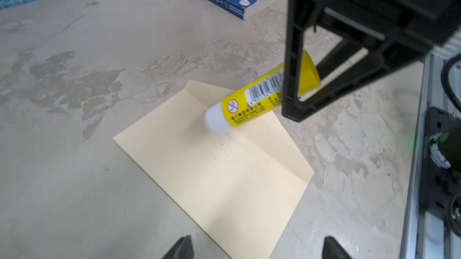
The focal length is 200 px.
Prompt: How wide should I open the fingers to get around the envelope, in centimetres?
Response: 15.0 centimetres

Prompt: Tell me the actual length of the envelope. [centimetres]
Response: 21.9 centimetres

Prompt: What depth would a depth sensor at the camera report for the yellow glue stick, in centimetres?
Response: 13.7 centimetres

